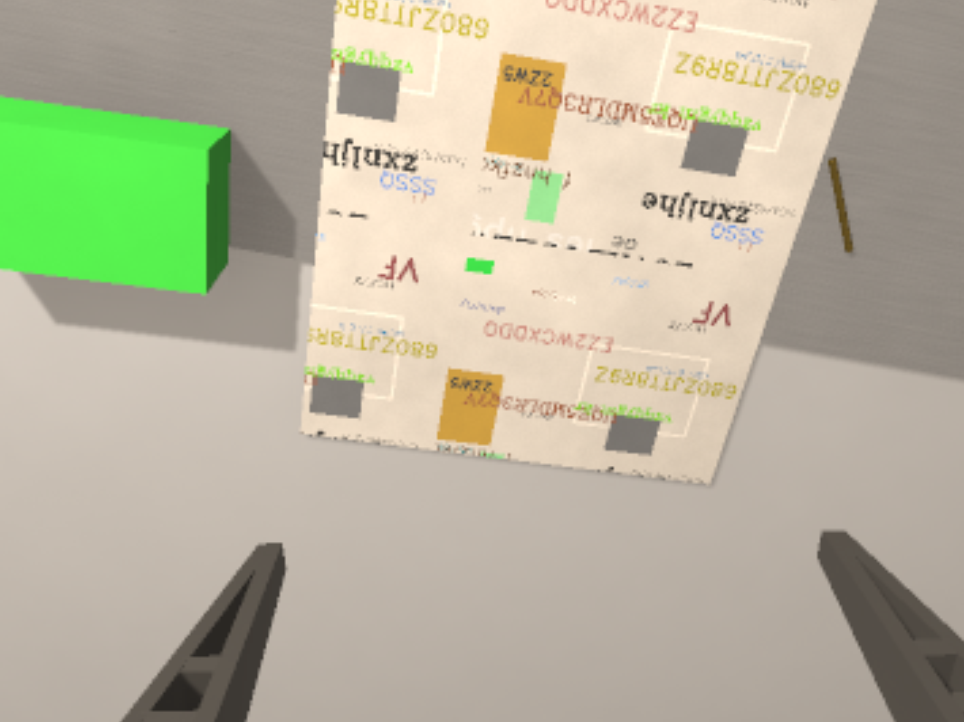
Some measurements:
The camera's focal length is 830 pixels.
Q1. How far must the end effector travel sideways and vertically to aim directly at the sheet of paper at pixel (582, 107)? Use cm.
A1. right by 3.0, then up by 3.1

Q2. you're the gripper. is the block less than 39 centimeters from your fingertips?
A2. Yes.

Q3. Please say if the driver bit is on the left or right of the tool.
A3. right

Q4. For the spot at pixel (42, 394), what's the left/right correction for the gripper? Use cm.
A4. left by 22.4

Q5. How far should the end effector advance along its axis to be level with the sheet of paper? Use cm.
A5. 23.3

